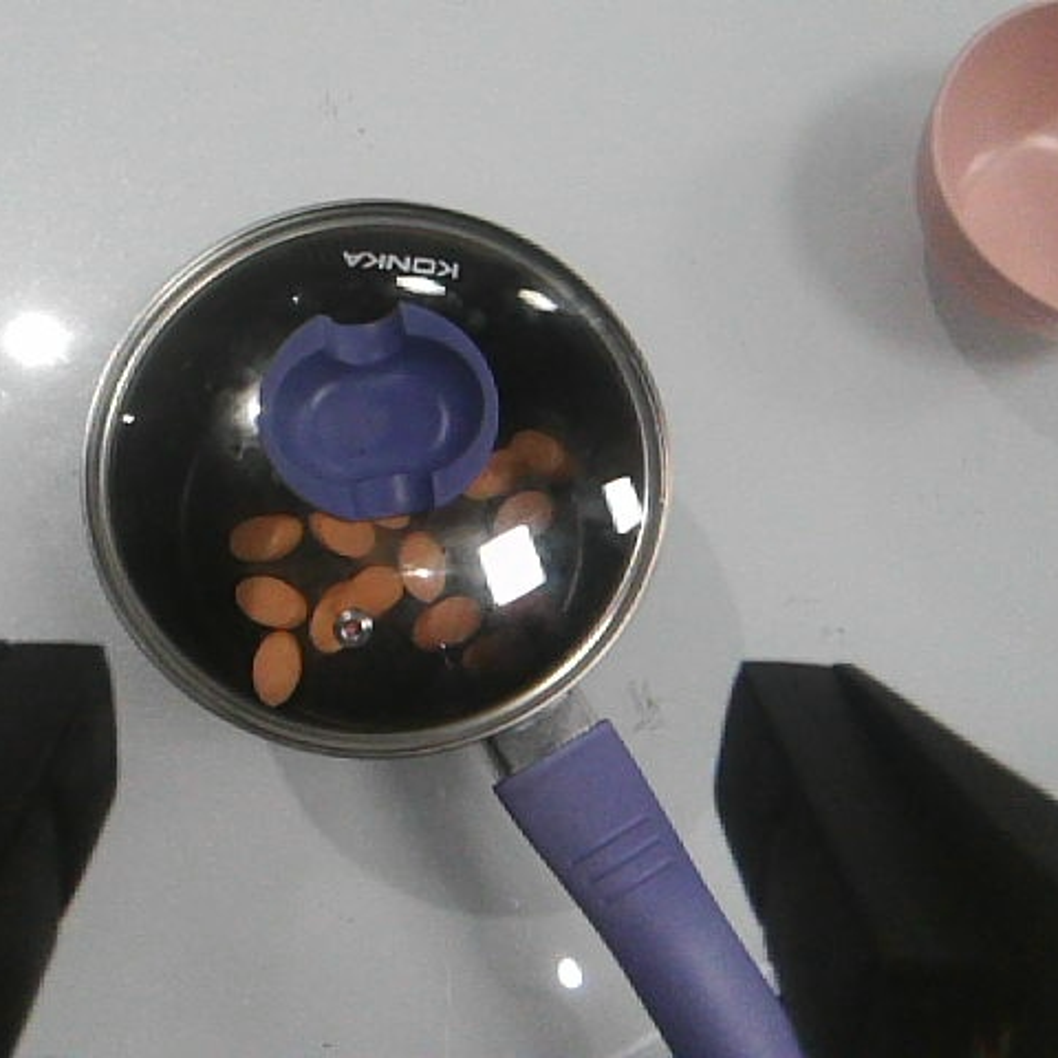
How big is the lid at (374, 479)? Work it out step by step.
Real span ≈ 16.8 cm
Opposite edges: (87, 479), (664, 479)
Apparent span = 664 − 87 = 577 px
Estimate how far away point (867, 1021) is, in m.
0.076
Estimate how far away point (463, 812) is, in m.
0.372
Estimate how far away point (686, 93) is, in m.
0.445
